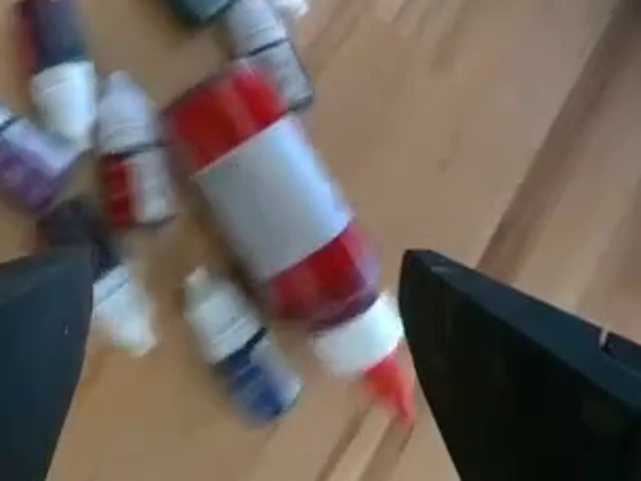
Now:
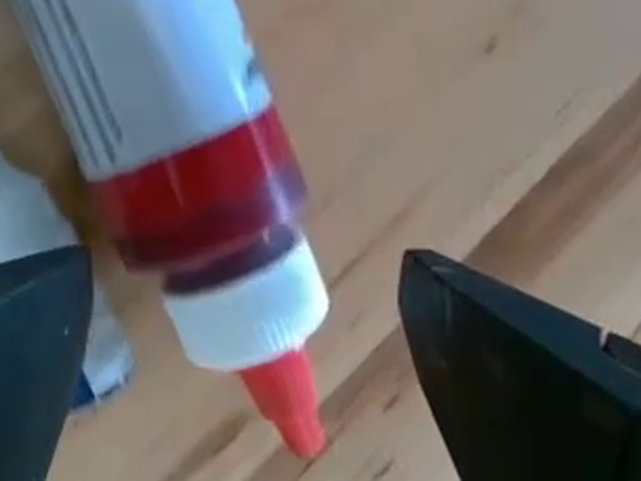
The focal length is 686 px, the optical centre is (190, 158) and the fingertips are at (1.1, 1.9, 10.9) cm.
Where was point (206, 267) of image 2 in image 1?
[329, 317]
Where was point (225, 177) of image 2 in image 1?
[333, 266]
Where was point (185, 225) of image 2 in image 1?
[315, 295]
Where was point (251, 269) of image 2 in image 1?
[355, 314]
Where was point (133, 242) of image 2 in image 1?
[286, 309]
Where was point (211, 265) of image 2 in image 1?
[332, 316]
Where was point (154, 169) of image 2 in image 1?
[294, 268]
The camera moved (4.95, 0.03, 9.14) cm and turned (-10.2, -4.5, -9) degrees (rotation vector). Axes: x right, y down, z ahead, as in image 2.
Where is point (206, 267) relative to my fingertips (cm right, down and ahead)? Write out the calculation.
In image 1: (329, 317)
Lens distortion: small
Without the rotation = (329, 317) rotated by (10.2, 4.5, 9) degrees = (364, 218)
Disparity in x = 364 - 206 = 158 px
Pixels from centre = 364 - 190 = 174 px
Depth = (focal length * move right - pixels from centre * move ahead) / disparity = (686 * 4.95 - 174 * 9.14) / 158 = (3395.7 - 1590.36) / 158 = 1805.34 / 158 = 11.4 cm
Right of the camera = (x - centre x) * depth / focal length = (206 - 190) * 11.4 / 686 = 0.3 cm
Down from the camera = (y - centre y) * depth / focal length = (267 - 158) * 11.4 / 686 = 1.8 cm
From the fingertips = (right, down, depth) - fingertips = (0.3, 1.8, 11.4) - (1.1, 1.9, 10.9) = (-0.8, -0.1, 0.5) cm
Would the fingertips close on that exact spot? maybe
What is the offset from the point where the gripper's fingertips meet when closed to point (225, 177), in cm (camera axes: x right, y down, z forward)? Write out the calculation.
In image 1: (333, 266)
Lens distortion: small
Without the rotation = (333, 266) rotated by (10.2, 4.5, 9) degrees = (378, 170)
Disparity in x = 378 - 225 = 153 px
Pixels from centre = 378 - 190 = 188 px
Depth = (focal length * move right - pixels from centre * move ahead) / disparity = (686 * 4.95 - 188 * 9.14) / 153 = (3395.7 - 1718.32) / 153 = 1677.38 / 153 = 11.0 cm
Right of the camera = (x - centre x) * depth / focal length = (225 - 190) * 11.0 / 686 = 0.6 cm
Down from the camera = (y - centre y) * depth / focal length = (177 - 158) * 11.0 / 686 = 0.3 cm
From the fingertips = (right, down, depth) - fingertips = (0.6, 0.3, 11.0) - (1.1, 1.9, 10.9) = (-0.5, -1.6, 0.1) cm
Would the fingertips close on that exact spot? maybe
